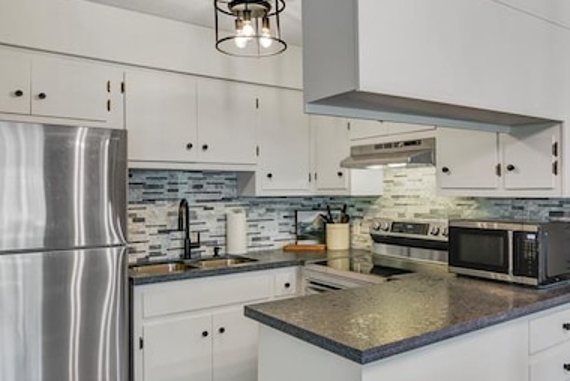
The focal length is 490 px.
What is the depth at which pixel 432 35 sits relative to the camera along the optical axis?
5.47 ft

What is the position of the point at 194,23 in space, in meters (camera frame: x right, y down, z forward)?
(-0.55, -1.05, 3.20)

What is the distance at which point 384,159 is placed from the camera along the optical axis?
3.01 m

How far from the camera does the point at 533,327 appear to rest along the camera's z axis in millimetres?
1936

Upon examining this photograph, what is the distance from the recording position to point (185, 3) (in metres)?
2.88

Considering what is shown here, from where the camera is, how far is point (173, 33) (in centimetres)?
316

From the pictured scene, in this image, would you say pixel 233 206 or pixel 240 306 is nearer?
pixel 240 306

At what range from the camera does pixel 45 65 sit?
2.82 metres

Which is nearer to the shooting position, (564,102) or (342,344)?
(342,344)

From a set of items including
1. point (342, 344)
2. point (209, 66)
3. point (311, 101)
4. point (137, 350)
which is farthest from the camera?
point (209, 66)

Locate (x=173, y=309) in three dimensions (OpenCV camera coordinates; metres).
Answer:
(-0.61, 0.68, 2.87)

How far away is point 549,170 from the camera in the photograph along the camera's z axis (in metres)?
2.19

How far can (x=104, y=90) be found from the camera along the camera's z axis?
2973mm

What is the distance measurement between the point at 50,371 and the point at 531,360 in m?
2.18

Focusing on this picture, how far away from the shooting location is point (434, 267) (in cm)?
293

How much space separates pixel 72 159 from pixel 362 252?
7.04 feet

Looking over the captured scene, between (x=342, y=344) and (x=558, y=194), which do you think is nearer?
(x=342, y=344)

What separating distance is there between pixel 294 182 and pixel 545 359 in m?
2.10

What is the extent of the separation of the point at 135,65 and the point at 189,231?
45.1 inches

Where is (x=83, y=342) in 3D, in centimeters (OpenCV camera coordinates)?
(-95, 74, 252)

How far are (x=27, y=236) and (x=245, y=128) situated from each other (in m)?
1.51

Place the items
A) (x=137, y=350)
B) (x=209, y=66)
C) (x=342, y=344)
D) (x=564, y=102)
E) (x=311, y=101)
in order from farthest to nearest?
(x=209, y=66), (x=137, y=350), (x=564, y=102), (x=311, y=101), (x=342, y=344)

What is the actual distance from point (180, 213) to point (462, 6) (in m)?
2.36
